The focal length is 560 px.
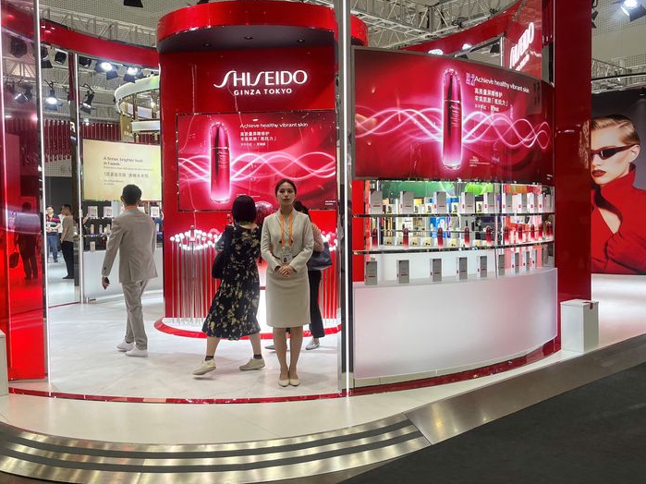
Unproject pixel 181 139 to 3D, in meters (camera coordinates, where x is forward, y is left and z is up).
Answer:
(6.13, 1.54, 1.12)

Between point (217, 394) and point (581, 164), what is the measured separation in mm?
3732

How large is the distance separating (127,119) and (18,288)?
6119 mm

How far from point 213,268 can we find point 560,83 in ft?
11.4

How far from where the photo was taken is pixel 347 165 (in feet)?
12.0

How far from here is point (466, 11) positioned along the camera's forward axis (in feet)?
42.0

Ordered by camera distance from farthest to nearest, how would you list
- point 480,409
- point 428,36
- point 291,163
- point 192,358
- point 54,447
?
point 428,36 > point 291,163 > point 192,358 > point 480,409 > point 54,447

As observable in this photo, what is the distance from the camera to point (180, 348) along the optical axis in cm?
523

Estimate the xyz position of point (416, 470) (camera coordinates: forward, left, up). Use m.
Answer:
(2.79, -0.47, -1.15)

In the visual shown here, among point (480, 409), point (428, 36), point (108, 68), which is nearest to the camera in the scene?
point (480, 409)

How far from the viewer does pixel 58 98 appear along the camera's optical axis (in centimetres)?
1738

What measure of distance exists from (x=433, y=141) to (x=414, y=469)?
232 centimetres

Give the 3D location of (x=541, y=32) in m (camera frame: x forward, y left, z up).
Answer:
(5.11, -2.01, 1.93)

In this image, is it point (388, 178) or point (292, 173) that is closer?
point (388, 178)

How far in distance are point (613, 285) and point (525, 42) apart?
17.8 feet

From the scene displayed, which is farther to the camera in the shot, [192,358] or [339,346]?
[192,358]

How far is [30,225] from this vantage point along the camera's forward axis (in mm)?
4048

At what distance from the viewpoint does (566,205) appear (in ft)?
16.5

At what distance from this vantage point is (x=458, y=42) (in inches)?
309

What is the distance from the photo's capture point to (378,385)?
380 centimetres

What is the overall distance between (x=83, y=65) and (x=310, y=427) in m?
7.03

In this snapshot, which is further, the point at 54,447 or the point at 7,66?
the point at 7,66

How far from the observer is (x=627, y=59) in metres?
14.7
